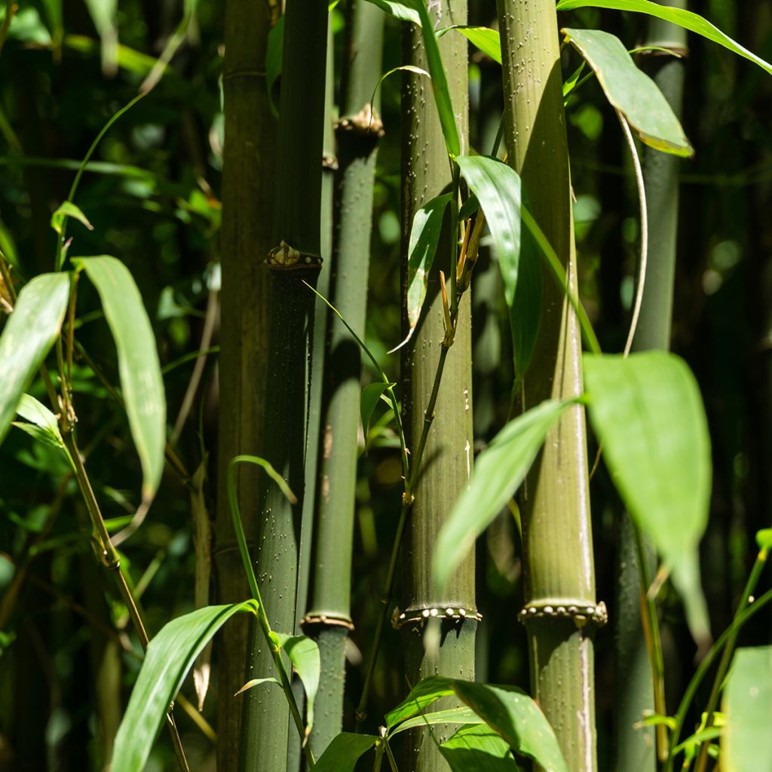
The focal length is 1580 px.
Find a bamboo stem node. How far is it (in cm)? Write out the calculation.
Location: (566, 611)
Endpoints: (521, 610), (608, 614)
Apparent span = sqrt((608 - 521)^2 + (614 - 610)^2) = 87 px
True span ≈ 4.5 cm
Depth = focal length * true span / apparent span = 1580 * 4.5 / 87 = 81.7 cm
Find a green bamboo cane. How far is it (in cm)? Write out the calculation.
Location: (647, 335)
Endpoints: (631, 767), (669, 0)
Apparent span = sqrt((669 - 631)^2 + (767 - 0)^2) = 768 px
True span ≈ 52.8 cm
Depth = focal length * true span / apparent span = 1580 * 52.8 / 768 = 108.6 cm
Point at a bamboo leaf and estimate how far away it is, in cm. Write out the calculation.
Location: (658, 457)
Endpoints: (631, 356), (707, 638)
Apparent span = sqrt((707 - 631)^2 + (638 - 356)^2) = 292 px
True span ≈ 11.6 cm
Depth = focal length * true span / apparent span = 1580 * 11.6 / 292 = 62.8 cm
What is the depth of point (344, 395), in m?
1.064
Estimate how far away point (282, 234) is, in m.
0.913
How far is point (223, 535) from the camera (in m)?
1.059
